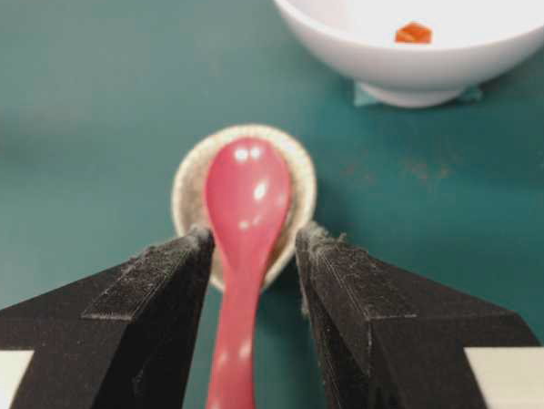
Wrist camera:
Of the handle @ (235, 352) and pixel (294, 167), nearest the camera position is the handle @ (235, 352).
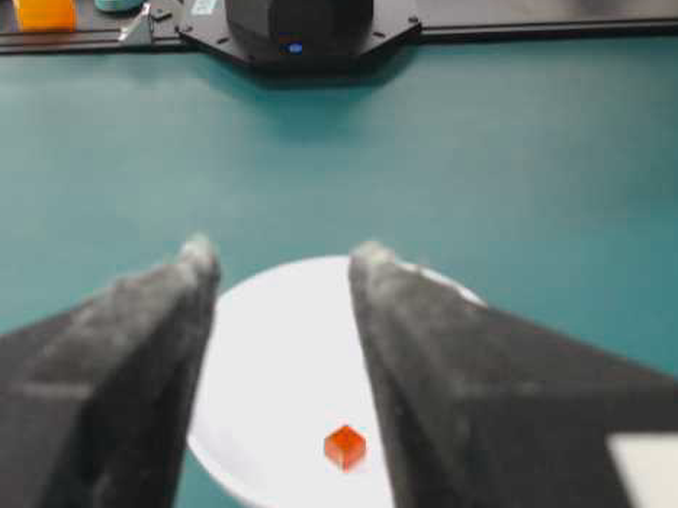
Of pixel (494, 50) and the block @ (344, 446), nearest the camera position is the block @ (344, 446).
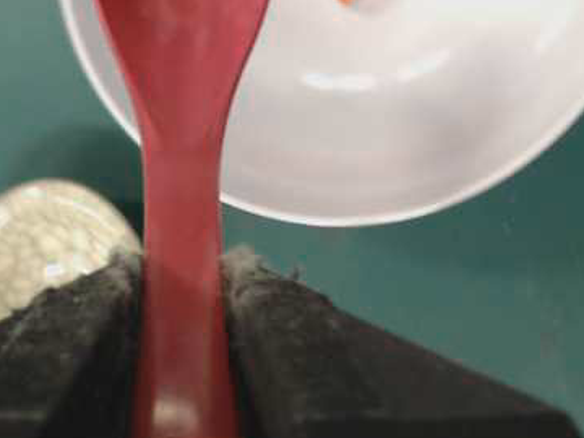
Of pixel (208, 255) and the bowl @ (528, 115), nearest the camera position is pixel (208, 255).
